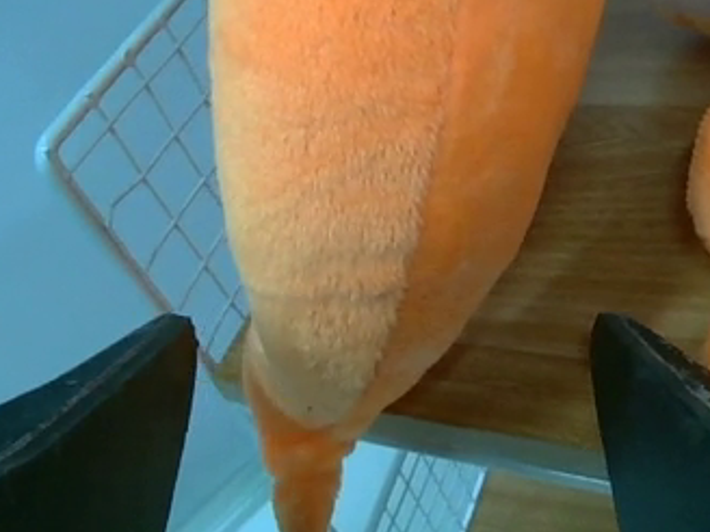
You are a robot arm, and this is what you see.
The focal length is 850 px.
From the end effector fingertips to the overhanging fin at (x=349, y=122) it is 0.05 m.
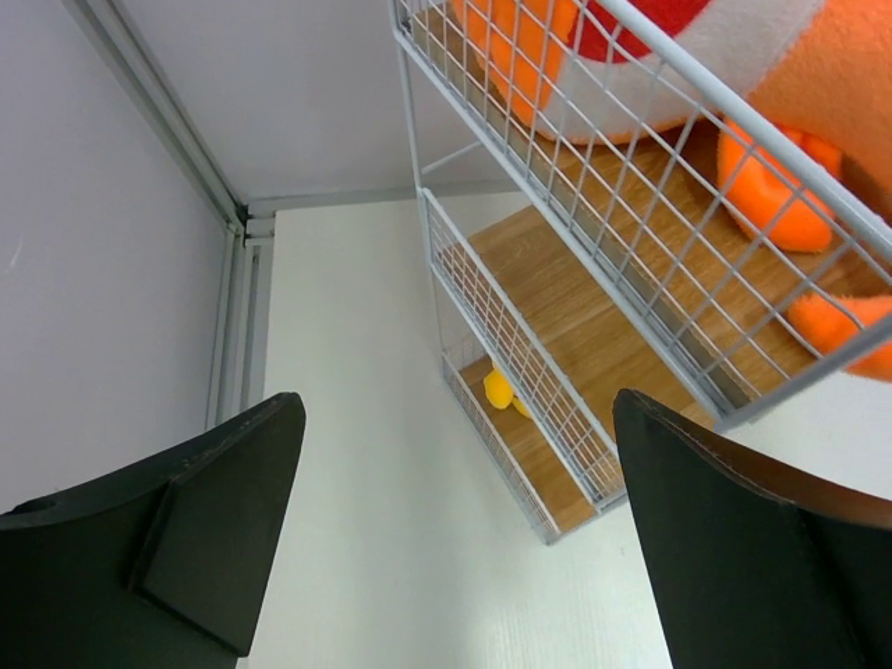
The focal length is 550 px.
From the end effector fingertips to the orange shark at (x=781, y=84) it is 0.11 m.
